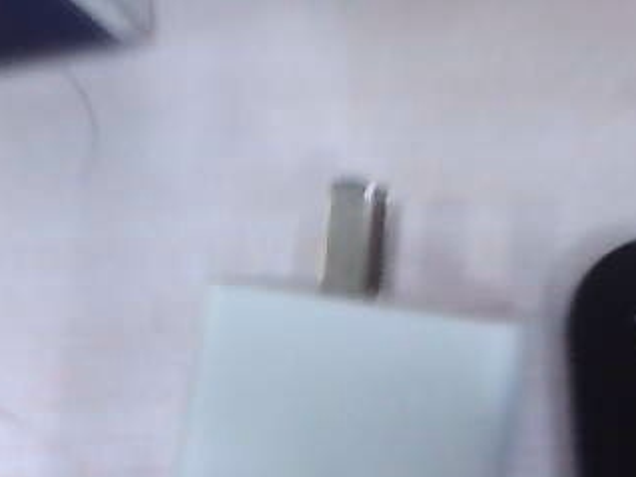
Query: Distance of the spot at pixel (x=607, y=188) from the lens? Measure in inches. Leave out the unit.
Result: 5.7
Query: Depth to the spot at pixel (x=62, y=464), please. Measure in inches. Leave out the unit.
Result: 6.7
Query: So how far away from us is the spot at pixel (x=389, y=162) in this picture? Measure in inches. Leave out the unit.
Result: 6.1
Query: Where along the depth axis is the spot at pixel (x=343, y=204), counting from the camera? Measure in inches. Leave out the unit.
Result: 6.1
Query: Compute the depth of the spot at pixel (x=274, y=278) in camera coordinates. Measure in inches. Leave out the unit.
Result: 6.3
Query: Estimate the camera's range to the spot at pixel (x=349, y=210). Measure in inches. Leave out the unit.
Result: 6.1
